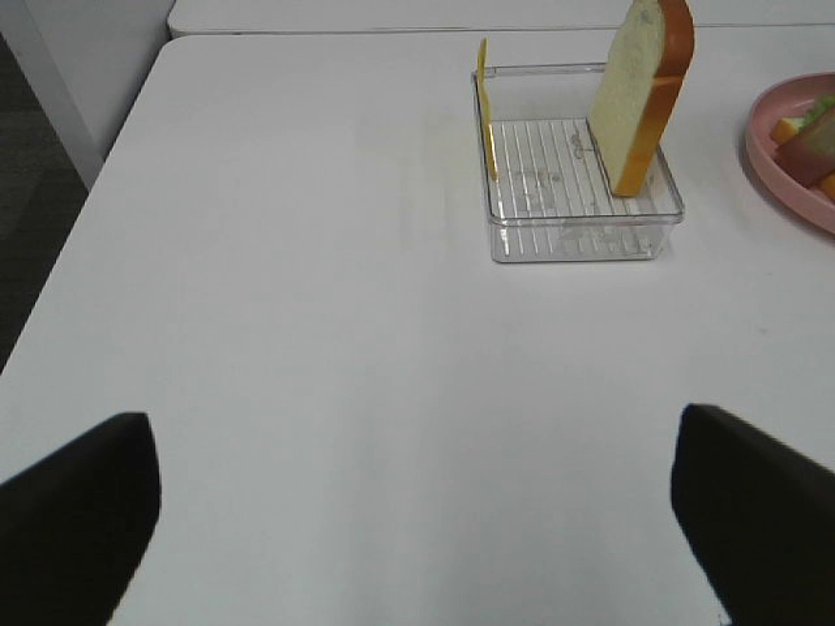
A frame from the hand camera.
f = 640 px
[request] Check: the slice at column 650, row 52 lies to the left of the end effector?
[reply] no
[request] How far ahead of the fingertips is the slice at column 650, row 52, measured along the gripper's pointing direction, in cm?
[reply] 37.3 cm from the fingertips.
